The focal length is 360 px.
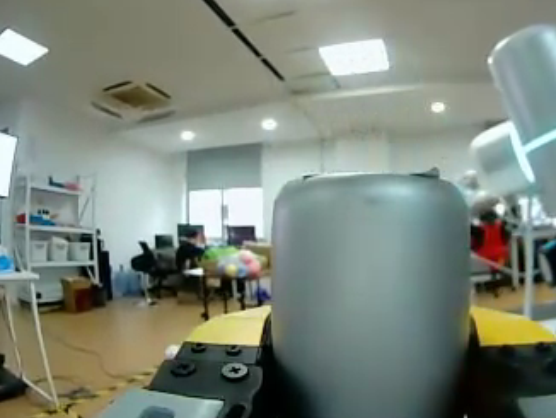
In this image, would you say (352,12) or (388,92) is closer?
(352,12)

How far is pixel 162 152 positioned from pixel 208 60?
9.662ft

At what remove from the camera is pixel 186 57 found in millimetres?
3244

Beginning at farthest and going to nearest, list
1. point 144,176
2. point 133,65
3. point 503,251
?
point 144,176, point 503,251, point 133,65

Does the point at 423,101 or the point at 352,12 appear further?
the point at 423,101

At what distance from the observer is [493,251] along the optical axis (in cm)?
385.5

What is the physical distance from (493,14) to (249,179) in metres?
4.099

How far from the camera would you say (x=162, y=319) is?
12.624 feet

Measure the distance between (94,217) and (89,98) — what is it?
60.84 inches

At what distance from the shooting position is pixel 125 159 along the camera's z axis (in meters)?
5.246

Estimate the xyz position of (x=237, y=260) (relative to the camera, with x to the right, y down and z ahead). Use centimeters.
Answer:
(-25.8, 32.0, 225.1)

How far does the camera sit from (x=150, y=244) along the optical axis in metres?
5.542

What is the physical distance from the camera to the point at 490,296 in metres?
3.633

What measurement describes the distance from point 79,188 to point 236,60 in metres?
2.812

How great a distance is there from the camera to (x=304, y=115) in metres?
4.620

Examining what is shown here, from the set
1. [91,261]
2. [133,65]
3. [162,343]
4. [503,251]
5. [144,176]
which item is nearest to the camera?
[162,343]

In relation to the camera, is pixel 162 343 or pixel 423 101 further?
pixel 423 101

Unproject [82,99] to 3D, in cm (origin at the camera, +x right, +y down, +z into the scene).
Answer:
(-264.8, -125.5, 410.2)

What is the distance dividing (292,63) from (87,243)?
347.7 cm

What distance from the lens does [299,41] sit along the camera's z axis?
2992 millimetres

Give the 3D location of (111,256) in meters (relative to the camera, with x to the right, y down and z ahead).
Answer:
(-2.486, 0.755, 4.924)

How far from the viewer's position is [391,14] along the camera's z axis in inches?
97.71

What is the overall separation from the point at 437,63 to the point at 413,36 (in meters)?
0.646
